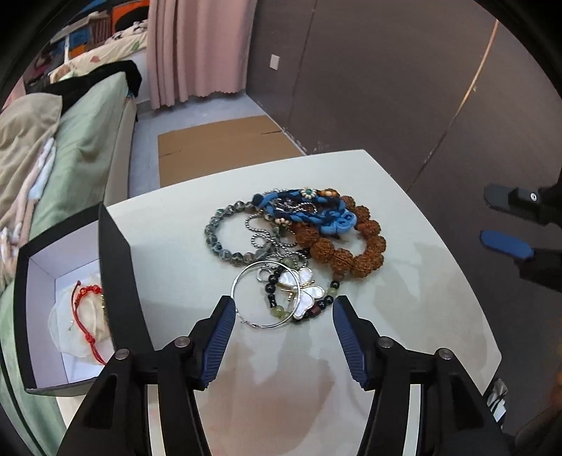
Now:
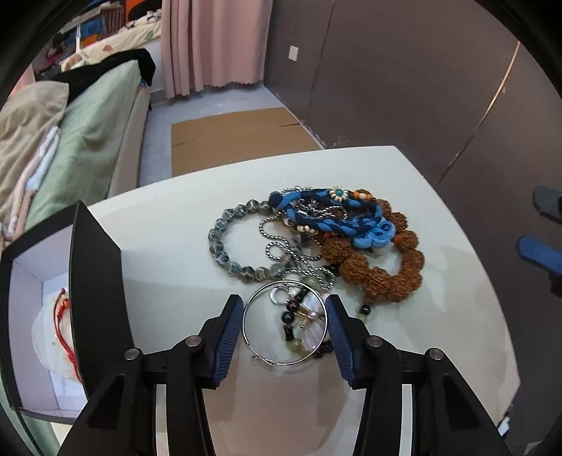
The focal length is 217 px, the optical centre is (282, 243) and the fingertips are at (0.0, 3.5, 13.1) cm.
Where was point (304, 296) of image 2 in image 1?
[281, 272]
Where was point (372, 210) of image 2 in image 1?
[336, 205]
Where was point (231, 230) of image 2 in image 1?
[222, 225]
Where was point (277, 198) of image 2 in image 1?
[259, 198]
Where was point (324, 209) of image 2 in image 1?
[297, 205]
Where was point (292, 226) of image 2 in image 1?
[271, 220]
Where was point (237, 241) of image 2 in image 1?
[228, 234]
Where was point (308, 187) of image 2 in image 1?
[284, 189]
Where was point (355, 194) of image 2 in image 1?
[322, 192]
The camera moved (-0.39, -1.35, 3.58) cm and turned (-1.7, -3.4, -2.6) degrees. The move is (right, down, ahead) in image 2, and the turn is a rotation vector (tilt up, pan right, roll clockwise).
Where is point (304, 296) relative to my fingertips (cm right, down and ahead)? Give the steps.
Same point in image 1: (281, 272)
Lens distortion: small
Without the rotation = (281, 272) rotated by (1.7, 3.4, 2.6) degrees = (293, 266)
Disparity in y = 266 - 296 = -30 px
Pixels from centre = 266 - 243 = 23 px
Depth = (focal length × move down - pixels from centre × move ahead) / disparity = (217 × (-1.35) - 23 × 3.58) / (-30) = (-292.95 - 82.34) / (-30) = -375.29 / (-30) = 12.5 cm
Right of the camera = (x - centre x) × depth / focal length = (304 - 282) × 12.5 / 217 = 1.3 cm
Down from the camera = (y - centre y) × depth / focal length = (296 - 243) × 12.5 / 217 = 3.1 cm
From the fingertips = (right, down, depth) - fingertips = (1.3, 3.1, 12.5) - (0.0, 3.5, 13.1) = (1.3, -0.4, -0.6) cm
Between the fingers? yes
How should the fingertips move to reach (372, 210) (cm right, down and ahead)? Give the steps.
Same point in image 1: (336, 205)
Lens distortion: too large to triangulate
Estimated depth ≈ 14.4 cm
Right of the camera ≈ 6.4 cm
Down from the camera ≈ -2.3 cm
From the fingertips = (right, down, depth) - fingertips = (6.4, -2.3, 14.4) - (0.0, 3.5, 13.1) = (6.4, -5.8, 1.3) cm
Between the fingers? no
